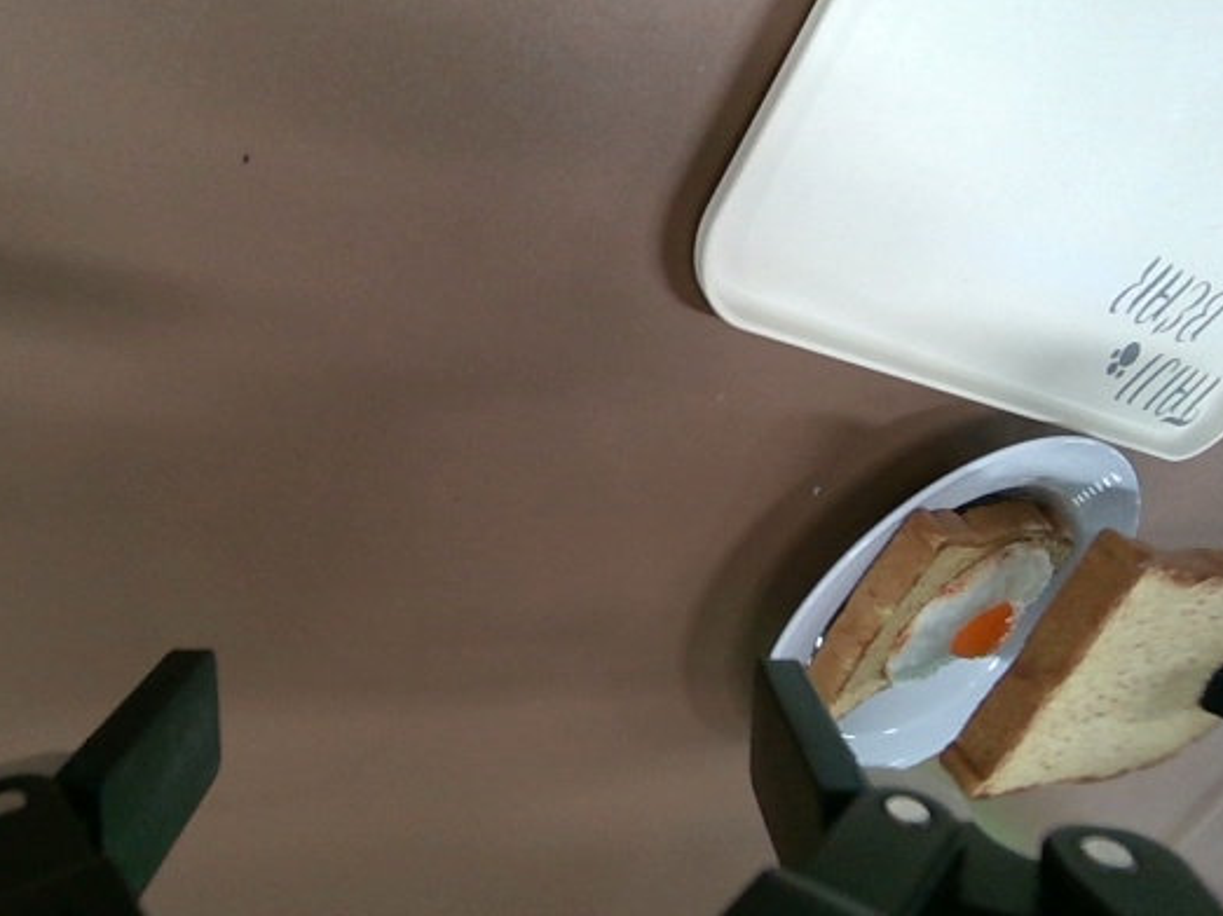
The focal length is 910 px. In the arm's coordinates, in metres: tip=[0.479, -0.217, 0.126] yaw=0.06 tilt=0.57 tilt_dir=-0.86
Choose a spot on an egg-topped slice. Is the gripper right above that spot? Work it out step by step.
Egg-topped slice: pixel (968, 621)
Going straight down, the gripper lands at: (343, 364)
Gap right in the image ≈ 0.246 m
Gap up in the image ≈ -0.166 m
Image right, in the arm's axes = (cos(yaw), sin(yaw)) = (cos(0.06), sin(0.06)) = (0.998, 0.060)
Image up, in the arm's axes = (-sin(yaw), cos(yaw)) = (-0.060, 0.998)
Move = gap right · image right + gap up · image up = 0.246 · (0.998, 0.060) + (-0.166) · (-0.060, 0.998) = (0.255, -0.151) m
Goal = tip + move = (0.479, -0.217) + (0.255, -0.151) = (0.734, -0.368) m
Length of the move = √(0.255² + (-0.151)²) = 0.296 m
Lined up (within 0.02 m)? 0.296 ≥ 0.02, so no
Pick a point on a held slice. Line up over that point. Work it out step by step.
Held slice: pixel (1111, 671)
Going straight down, the gripper lands at: (343, 364)
Gap right in the image ≈ 0.269 m
Gap up in the image ≈ -0.154 m
Image right, in the arm's axes = (cos(yaw), sin(yaw)) = (cos(0.06), sin(0.06)) = (0.998, 0.060)
Image up, in the arm's axes = (-sin(yaw), cos(yaw)) = (-0.060, 0.998)
Move = gap right · image right + gap up · image up = 0.269 · (0.998, 0.060) + (-0.154) · (-0.060, 0.998) = (0.278, -0.138) m
Goal = tip + move = (0.479, -0.217) + (0.278, -0.138) = (0.757, -0.355) m
Length of the move = √(0.278² + (-0.138)²) = 0.310 m
Lined up before moving (within 0.02 m)? 0.310 ≥ 0.02, so no
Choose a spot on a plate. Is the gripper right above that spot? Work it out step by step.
Plate: pixel (1064, 483)
Going straight down, the gripper lands at: (343, 364)
Gap right in the image ≈ 0.306 m
Gap up in the image ≈ -0.121 m
Image right, in the arm's axes = (cos(yaw), sin(yaw)) = (cos(0.06), sin(0.06)) = (0.998, 0.060)
Image up, in the arm's axes = (-sin(yaw), cos(yaw)) = (-0.060, 0.998)
Move = gap right · image right + gap up · image up = 0.306 · (0.998, 0.060) + (-0.121) · (-0.060, 0.998) = (0.313, -0.102) m
Goal = tip + move = (0.479, -0.217) + (0.313, -0.102) = (0.792, -0.319) m
Length of the move = √(0.313² + (-0.102)²) = 0.329 m
Lined up (within 0.02 m)? 0.329 ≥ 0.02, so no
